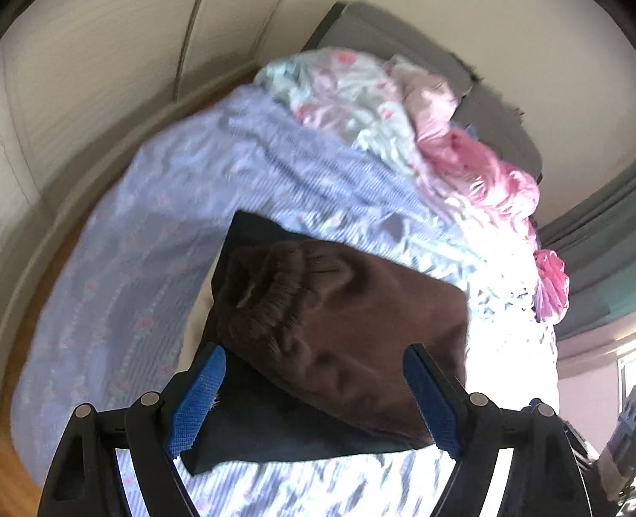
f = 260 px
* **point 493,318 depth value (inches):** 23.6
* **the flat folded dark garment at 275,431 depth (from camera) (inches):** 8.7
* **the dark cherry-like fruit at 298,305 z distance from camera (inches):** Not in view
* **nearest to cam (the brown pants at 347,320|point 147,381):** brown pants at 347,320
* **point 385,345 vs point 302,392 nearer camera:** point 302,392
